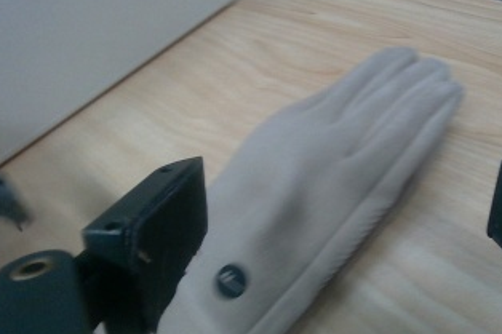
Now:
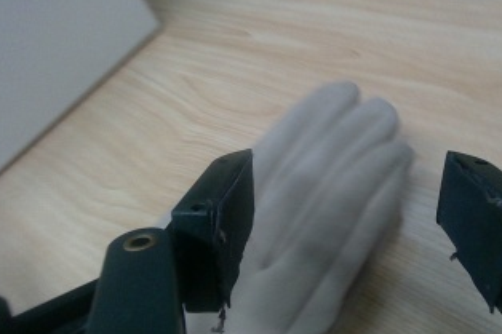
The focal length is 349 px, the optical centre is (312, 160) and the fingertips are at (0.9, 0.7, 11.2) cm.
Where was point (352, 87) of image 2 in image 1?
[410, 51]
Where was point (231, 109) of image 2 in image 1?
[298, 68]
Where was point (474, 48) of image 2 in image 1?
out of view
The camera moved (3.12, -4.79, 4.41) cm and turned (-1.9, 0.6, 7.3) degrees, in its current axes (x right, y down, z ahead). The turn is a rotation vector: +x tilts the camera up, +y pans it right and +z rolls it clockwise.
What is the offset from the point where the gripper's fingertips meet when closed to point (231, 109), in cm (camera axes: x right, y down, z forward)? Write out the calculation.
Match in image 1: (298, 68)
Lens distortion: small
Without the rotation = (298, 68) rotated by (1.9, -0.6, -7.3) degrees = (282, 58)
Disparity in x = 282 - 231 = 51 px
Pixels from centre = 282 - 312 = -30 px
Depth = (focal length · move right - pixels from centre · move ahead) / disparity = (349 · 3.12 - (-30) · 4.41) / 51 = (1088.88 - (-132.3)) / 51 = 1221.18 / 51 = 23.9 cm
Right of the camera = (x - centre x) · depth / focal length = (231 - 312) · 23.9 / 349 = -5.5 cm
Down from the camera = (y - centre y) · depth / focal length = (109 - 160) · 23.9 / 349 = -3.5 cm
From the fingertips = (right, down, depth) - fingertips = (-5.5, -3.5, 23.9) - (0.9, 0.7, 11.2) = (-6.4, -4.2, 12.7) cm
Between the fingers? no
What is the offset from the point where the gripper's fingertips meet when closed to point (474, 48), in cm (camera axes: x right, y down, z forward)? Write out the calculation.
Match in image 1: out of view, so can't triangulate
Depth ≈ 21.5 cm
Right of the camera = (x - centre x) · depth / focal length = (474 - 312) · 21.5 / 349 = 10.0 cm
Down from the camera = (y - centre y) · depth / focal length = (48 - 160) · 21.5 / 349 = -6.9 cm
From the fingertips = (right, down, depth) - fingertips = (10.0, -6.9, 21.5) - (0.9, 0.7, 11.2) = (9.1, -7.6, 10.3) cm
Between the fingers? no
